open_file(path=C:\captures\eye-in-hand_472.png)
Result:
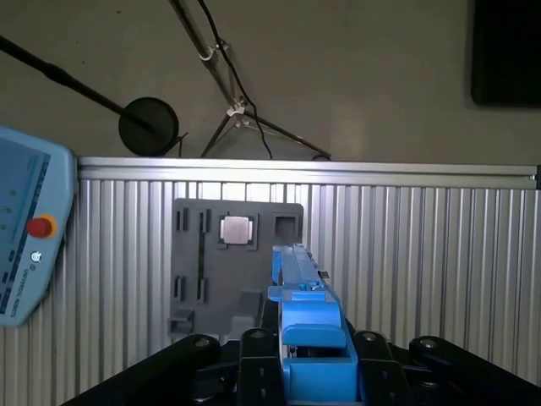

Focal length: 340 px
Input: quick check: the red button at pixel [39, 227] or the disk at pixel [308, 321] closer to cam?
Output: From the camera's viewpoint, the closer of the red button at pixel [39, 227] and the disk at pixel [308, 321] is the disk.
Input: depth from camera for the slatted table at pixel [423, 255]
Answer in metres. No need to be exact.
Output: The distance from the camera to the slatted table at pixel [423, 255] comes out to 0.54 m.
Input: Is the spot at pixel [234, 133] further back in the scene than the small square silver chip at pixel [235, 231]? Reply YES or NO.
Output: YES
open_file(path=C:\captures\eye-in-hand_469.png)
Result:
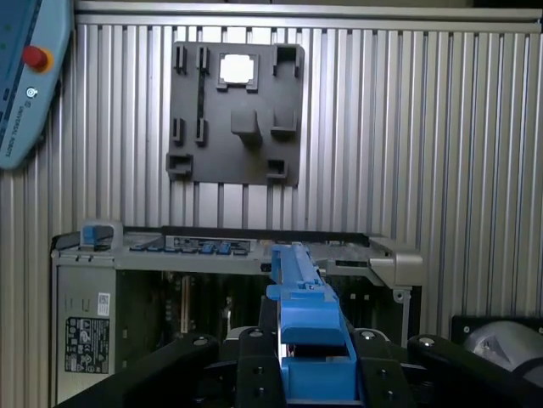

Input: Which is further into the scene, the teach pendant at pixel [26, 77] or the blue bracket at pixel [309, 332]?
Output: As for the teach pendant at pixel [26, 77] and the blue bracket at pixel [309, 332], the farther away is the teach pendant.
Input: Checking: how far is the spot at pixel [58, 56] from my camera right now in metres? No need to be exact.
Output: The spot at pixel [58, 56] has a depth from the camera of 0.49 m.
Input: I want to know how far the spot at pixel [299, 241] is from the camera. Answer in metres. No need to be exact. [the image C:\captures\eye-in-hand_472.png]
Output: The distance from the camera to the spot at pixel [299, 241] is 0.51 m.
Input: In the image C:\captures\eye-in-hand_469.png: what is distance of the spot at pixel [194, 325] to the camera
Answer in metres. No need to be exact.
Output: The range from the camera to the spot at pixel [194, 325] is 0.52 m.
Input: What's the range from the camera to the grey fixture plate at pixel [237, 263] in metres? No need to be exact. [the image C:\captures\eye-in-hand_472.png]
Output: From where the picture was taken, the grey fixture plate at pixel [237, 263] is about 0.53 m away.
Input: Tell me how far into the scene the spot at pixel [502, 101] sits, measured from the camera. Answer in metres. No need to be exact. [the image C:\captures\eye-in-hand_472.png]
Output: The depth of the spot at pixel [502, 101] is 1.29 m.
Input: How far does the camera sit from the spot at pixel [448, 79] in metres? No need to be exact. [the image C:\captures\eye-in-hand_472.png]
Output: The distance from the camera to the spot at pixel [448, 79] comes out to 1.34 m.
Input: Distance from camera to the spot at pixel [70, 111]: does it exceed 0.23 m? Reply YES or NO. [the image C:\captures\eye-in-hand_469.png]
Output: YES
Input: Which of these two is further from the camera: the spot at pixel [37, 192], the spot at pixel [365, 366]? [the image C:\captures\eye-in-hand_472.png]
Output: Comparing the spot at pixel [365, 366] and the spot at pixel [37, 192], the more distant object is the spot at pixel [37, 192].
